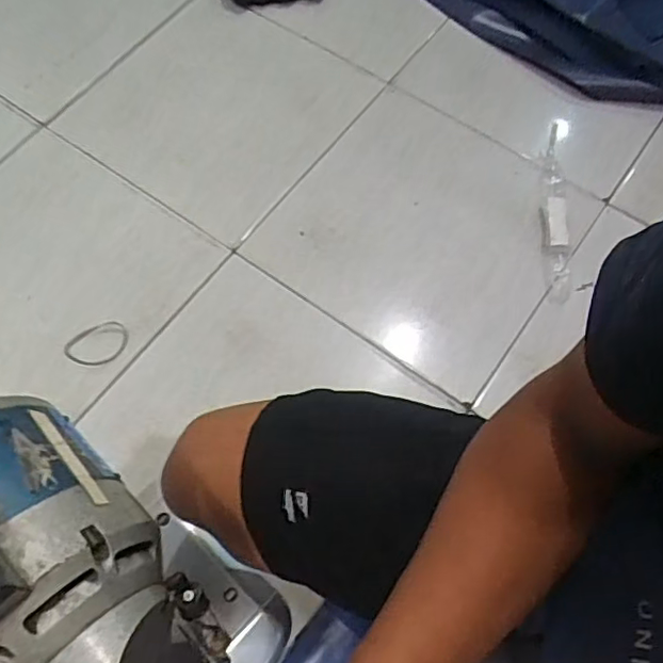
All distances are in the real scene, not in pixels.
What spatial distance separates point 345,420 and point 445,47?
2.560 feet

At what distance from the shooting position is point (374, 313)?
0.88 metres

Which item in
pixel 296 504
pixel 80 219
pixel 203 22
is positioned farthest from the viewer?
pixel 203 22

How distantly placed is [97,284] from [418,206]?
0.48 m

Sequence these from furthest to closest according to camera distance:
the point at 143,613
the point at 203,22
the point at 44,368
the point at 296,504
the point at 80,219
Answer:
1. the point at 203,22
2. the point at 80,219
3. the point at 44,368
4. the point at 296,504
5. the point at 143,613

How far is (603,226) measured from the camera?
0.93 meters

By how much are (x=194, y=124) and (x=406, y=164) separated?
1.176 ft

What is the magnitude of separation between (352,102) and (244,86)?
0.19 meters

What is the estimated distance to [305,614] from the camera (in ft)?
2.41

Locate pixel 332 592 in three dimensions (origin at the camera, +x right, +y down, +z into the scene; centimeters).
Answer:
(0.0, 22.5, 54.1)

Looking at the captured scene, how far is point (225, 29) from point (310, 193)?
0.35m

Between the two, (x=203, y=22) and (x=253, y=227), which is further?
(x=203, y=22)

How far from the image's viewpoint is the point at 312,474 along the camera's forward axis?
1.744 feet

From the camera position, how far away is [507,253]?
3.021 feet

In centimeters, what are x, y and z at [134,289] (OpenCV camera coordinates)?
(-27.2, -5.8, 86.9)

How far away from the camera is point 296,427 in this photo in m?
0.54

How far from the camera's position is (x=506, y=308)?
2.902ft

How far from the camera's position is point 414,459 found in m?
0.54

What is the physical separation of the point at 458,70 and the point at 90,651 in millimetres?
988

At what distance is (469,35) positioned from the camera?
1053 millimetres

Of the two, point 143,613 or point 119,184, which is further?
point 119,184

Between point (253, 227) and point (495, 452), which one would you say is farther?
point (253, 227)

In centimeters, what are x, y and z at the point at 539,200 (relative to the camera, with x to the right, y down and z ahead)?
(31.4, -19.7, 94.6)
